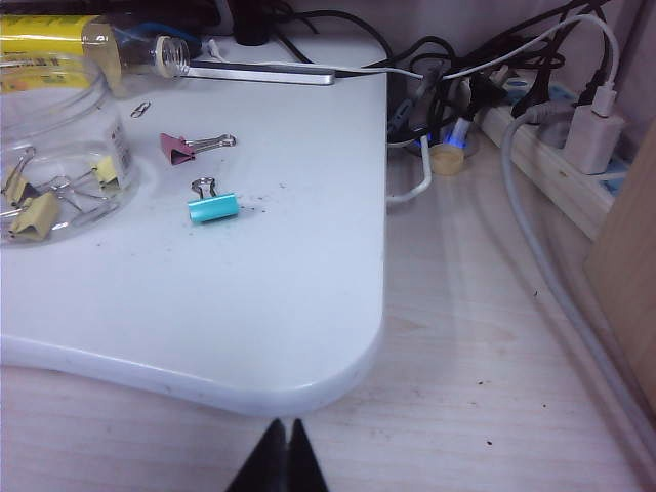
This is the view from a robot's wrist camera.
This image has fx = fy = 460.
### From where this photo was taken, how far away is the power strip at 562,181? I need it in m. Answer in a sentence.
The camera is separated from the power strip at 562,181 by 0.363m.

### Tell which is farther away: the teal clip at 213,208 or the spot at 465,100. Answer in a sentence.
Out of the teal clip at 213,208 and the spot at 465,100, the one further from the camera is the spot at 465,100.

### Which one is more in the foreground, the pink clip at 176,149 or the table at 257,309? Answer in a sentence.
When the pink clip at 176,149 and the table at 257,309 are compared by distance to the camera, the closer is the table.

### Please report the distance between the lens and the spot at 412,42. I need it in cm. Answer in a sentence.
Along the camera's viewing axis, the spot at 412,42 is 51.6cm out.

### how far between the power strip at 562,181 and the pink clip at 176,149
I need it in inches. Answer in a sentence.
The 3D distance between the power strip at 562,181 and the pink clip at 176,149 comes to 11.3in.

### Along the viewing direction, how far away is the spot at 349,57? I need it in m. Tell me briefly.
The spot at 349,57 appears at a camera distance of 0.477m.

